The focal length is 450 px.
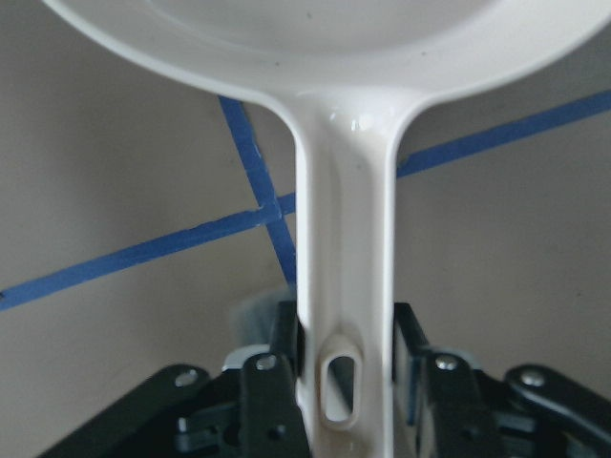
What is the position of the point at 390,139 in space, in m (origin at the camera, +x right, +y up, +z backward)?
(0.027, 0.030, -0.155)

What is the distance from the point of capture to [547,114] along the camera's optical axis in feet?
0.690

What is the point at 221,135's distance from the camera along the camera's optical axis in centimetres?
19.6

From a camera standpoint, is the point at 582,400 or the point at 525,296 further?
the point at 525,296

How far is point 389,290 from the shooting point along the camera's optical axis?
0.151 metres

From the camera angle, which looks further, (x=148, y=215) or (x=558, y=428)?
(x=148, y=215)

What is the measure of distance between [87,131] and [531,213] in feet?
0.705

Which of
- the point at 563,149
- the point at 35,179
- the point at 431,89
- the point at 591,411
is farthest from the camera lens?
the point at 563,149

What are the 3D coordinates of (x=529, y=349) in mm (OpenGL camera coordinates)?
(129, -73, -267)

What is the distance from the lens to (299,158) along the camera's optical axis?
0.506 ft

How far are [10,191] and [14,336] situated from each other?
0.255ft

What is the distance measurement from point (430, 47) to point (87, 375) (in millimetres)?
233

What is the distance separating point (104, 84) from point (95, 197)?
0.050 metres

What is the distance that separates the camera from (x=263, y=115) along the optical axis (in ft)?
0.642

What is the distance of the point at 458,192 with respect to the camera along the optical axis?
22.1cm

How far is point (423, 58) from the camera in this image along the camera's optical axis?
178 mm

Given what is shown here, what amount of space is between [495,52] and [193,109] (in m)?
0.123

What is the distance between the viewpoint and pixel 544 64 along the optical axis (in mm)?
160

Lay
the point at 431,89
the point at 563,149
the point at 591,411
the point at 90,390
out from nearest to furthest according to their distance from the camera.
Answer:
the point at 591,411 → the point at 431,89 → the point at 563,149 → the point at 90,390

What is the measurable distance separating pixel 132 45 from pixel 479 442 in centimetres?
16.2

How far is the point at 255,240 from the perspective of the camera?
21.8 centimetres

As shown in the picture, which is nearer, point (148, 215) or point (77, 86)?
point (77, 86)

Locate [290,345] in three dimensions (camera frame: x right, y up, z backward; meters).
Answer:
(-0.006, -0.032, -0.121)
